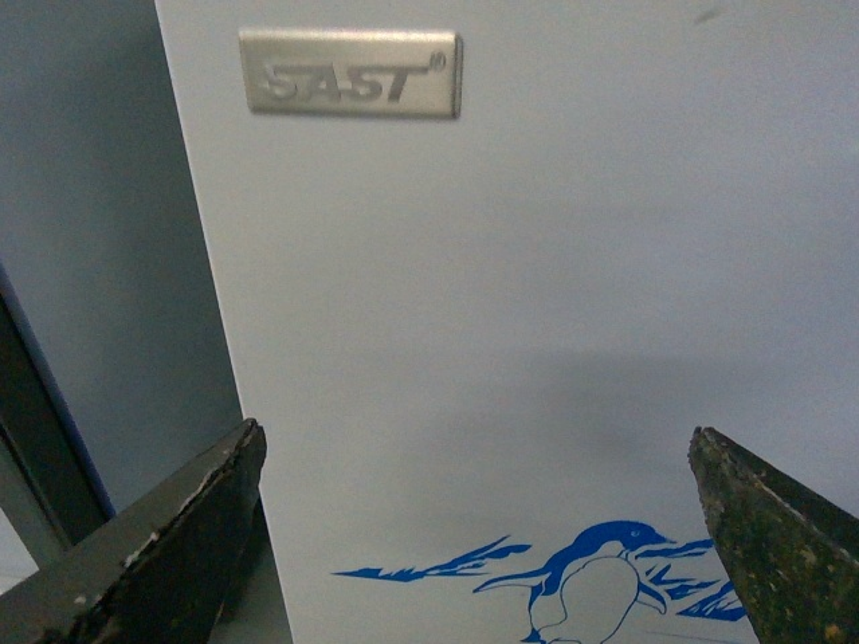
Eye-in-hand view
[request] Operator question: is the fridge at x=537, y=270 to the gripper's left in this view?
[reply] nope
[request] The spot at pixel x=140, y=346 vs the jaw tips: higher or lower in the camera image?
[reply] higher
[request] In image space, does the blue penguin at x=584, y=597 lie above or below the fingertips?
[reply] below
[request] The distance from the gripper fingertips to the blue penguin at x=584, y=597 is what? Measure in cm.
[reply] approx. 23cm
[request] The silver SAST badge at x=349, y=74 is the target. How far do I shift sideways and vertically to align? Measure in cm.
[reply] 3cm to the left; 5cm up
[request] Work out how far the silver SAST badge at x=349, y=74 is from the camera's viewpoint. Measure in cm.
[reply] approx. 17cm
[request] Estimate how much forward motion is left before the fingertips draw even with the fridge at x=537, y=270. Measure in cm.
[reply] approx. 10cm
